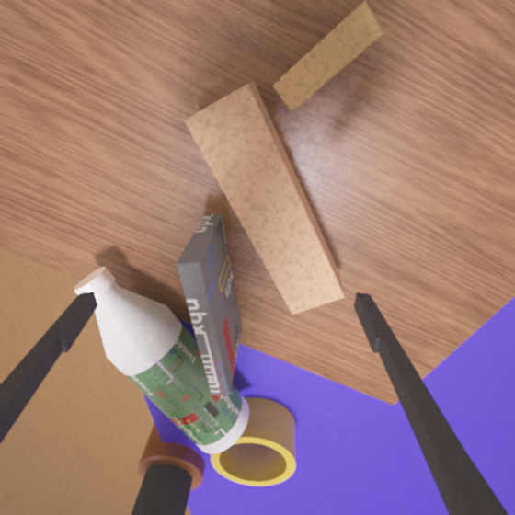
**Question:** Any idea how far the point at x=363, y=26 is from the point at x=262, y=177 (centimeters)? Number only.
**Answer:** 9.8

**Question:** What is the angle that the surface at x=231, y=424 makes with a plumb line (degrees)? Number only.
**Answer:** 38

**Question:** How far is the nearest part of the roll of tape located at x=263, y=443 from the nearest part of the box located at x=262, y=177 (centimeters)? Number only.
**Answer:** 16.0

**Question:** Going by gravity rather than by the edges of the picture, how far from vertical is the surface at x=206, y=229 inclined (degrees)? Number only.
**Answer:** 0

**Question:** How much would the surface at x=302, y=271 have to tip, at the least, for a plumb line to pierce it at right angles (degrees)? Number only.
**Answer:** 0

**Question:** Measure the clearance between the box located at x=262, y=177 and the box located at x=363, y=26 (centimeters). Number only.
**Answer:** 1.2

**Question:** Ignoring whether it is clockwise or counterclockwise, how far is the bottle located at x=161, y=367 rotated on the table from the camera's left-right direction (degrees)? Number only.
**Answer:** 60

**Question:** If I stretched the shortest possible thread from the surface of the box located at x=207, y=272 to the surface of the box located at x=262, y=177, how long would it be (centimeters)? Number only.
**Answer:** 2.2

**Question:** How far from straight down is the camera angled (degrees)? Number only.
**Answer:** 30

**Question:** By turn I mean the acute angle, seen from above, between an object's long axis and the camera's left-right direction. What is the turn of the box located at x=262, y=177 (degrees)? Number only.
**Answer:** 63

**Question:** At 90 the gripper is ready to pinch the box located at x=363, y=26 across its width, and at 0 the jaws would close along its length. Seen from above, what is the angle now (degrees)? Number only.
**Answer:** 41

